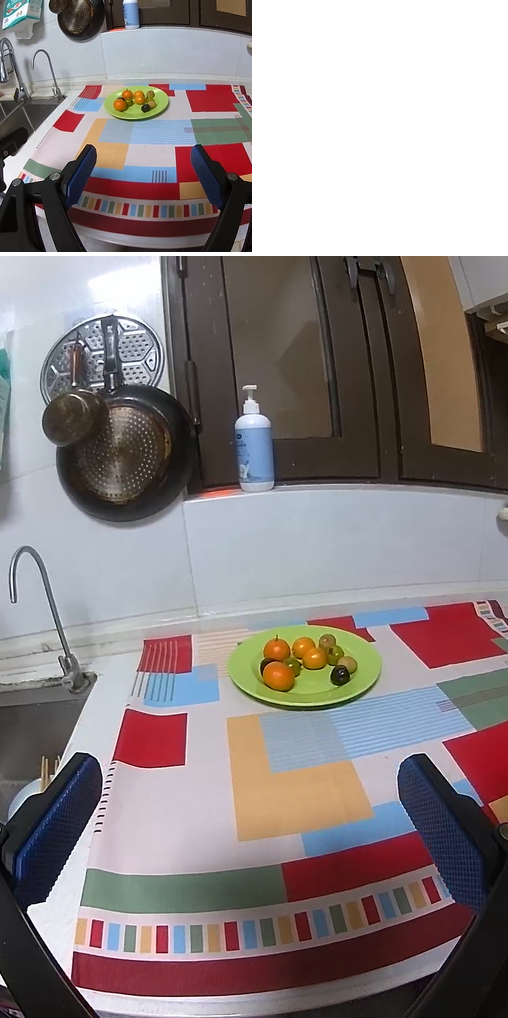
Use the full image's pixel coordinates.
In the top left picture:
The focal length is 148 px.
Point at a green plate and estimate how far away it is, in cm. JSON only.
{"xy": [160, 108], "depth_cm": 45.3}
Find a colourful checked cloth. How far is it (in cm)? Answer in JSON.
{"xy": [148, 149], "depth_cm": 33.8}
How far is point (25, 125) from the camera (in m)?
0.466
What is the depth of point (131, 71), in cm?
61.3
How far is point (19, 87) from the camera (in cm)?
71.6
